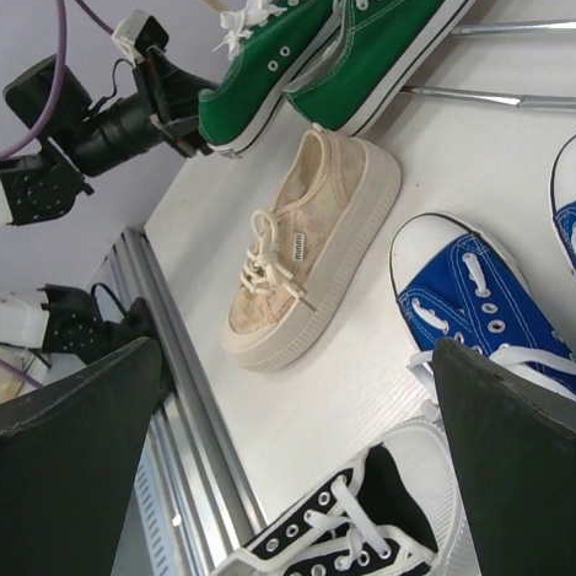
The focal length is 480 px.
If y counts upward from the bottom of the image, does min(y of the beige sneaker at pixel (335, 198), y of the green sneaker at pixel (393, 23)) equal the y of the beige sneaker at pixel (335, 198)?
A) no
B) yes
B)
What sign is the green sneaker at pixel (393, 23)'s horizontal offset from centre if leftward counts as positive, positive or negative?
A) negative
B) positive
A)
Would pulling the green sneaker at pixel (393, 23) to the right bring it closer to the centre of the photo?
A) no
B) yes
A)
If you spun the picture half a turn, which of the green sneaker at pixel (393, 23) or the beige sneaker at pixel (335, 198) would sit lower in the frame?
A) the beige sneaker
B) the green sneaker
B)
